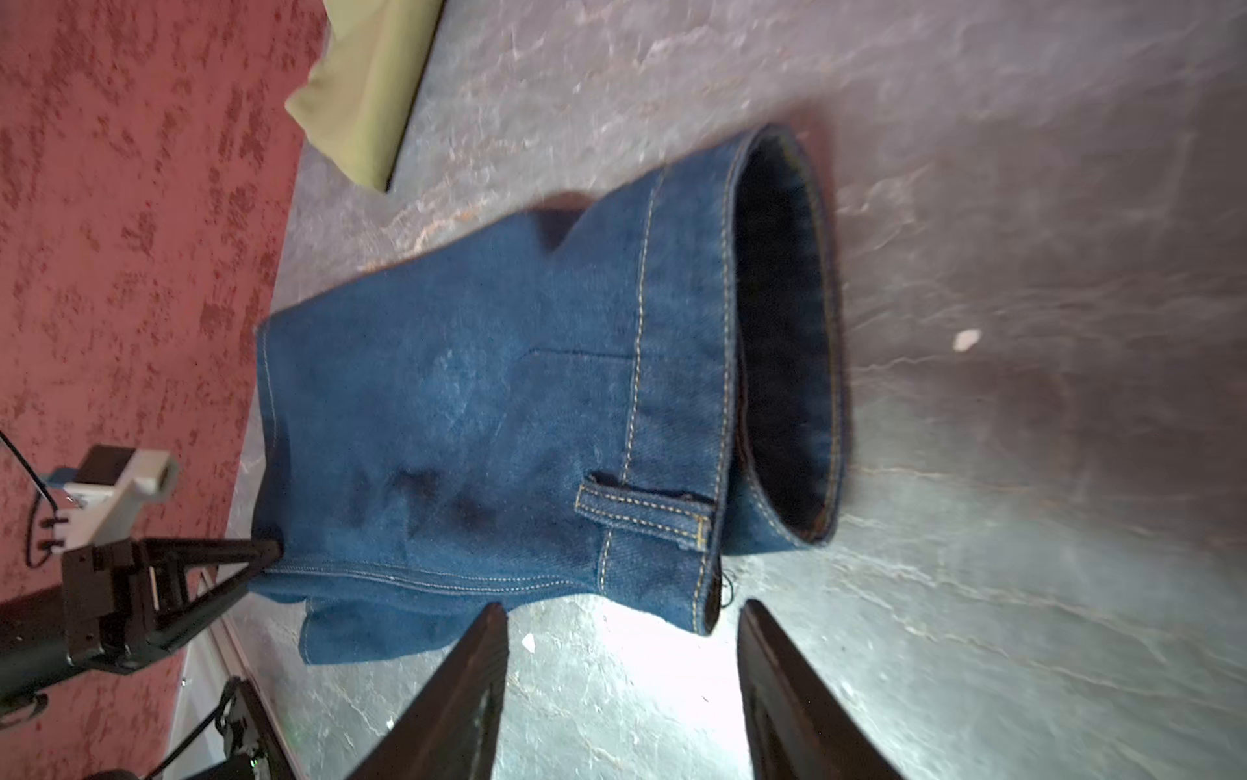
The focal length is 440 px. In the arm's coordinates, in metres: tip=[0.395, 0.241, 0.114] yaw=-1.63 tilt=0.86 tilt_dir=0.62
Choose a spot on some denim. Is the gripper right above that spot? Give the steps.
Denim: at (552, 413)
Spot straight below the gripper: (718, 579)
Error right in the picture ≈ -0.082 m
Error up in the picture ≈ 0.054 m
Picture right, in the arm's axes = (cos(yaw), sin(yaw)) = (cos(-1.63), sin(-1.63)) = (-0.059, -0.998)
Picture up, in the arm's axes = (-sin(yaw), cos(yaw)) = (0.998, -0.059)
Move = error right · picture right + error up · picture up = -0.082 · (-0.059, -0.998) + 0.054 · (0.998, -0.059) = (0.059, 0.079) m
New position = tip + move = (0.395, 0.241) + (0.059, 0.079) = (0.454, 0.320) m
Distance to move = √(0.059² + 0.079²) = 0.099 m
Lined up (within 0.02 m)? 0.099 ≥ 0.02, so no
